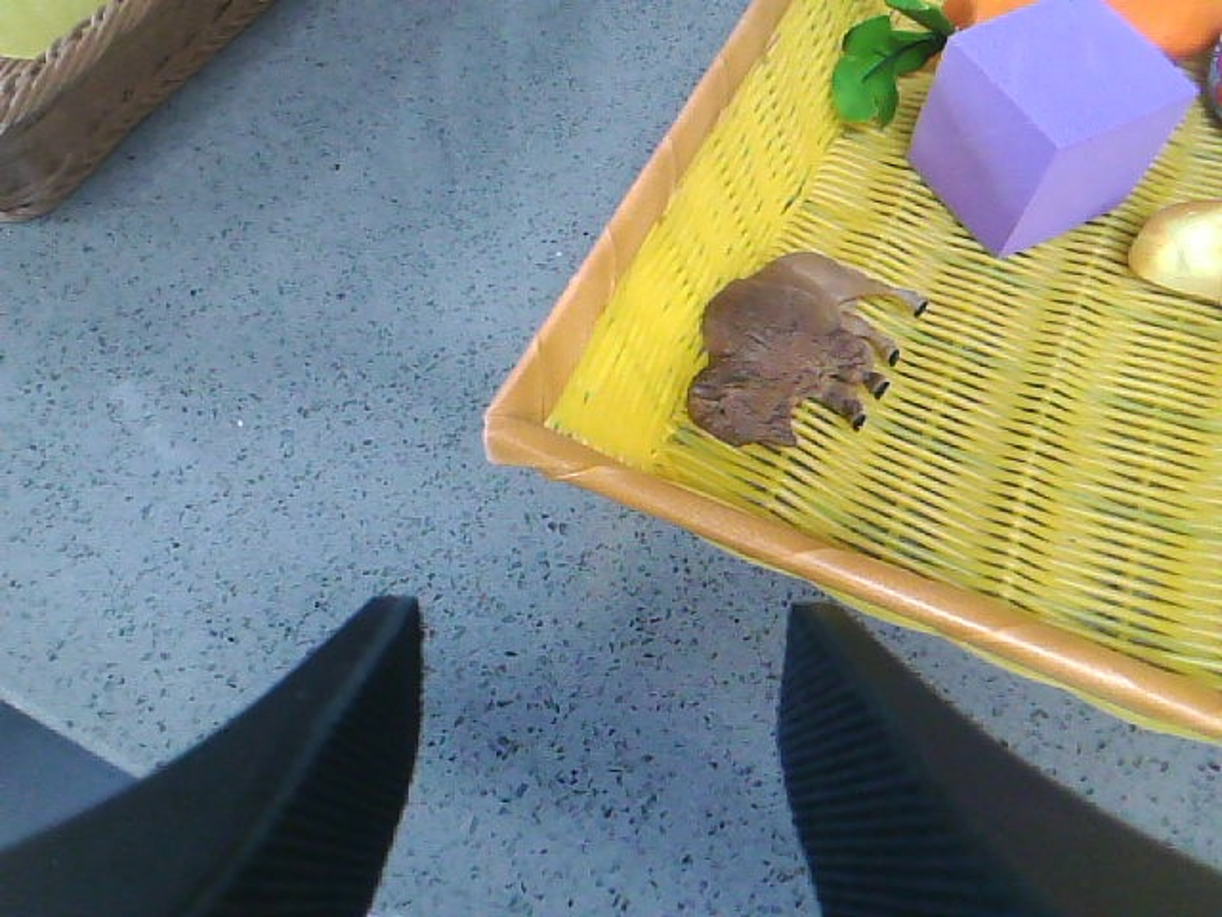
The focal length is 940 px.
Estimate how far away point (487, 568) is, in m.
0.291
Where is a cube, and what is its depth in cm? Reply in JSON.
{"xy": [1054, 106], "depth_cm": 30.8}
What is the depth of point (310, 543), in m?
0.297
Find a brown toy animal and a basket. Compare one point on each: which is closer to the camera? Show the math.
Brown toy animal: pixel (787, 339), depth ≈ 29.0 cm
Basket: pixel (73, 100), depth ≈ 36.3 cm
Comparison: 29.0 < 36.3
Answer: brown toy animal
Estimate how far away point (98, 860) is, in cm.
6.1
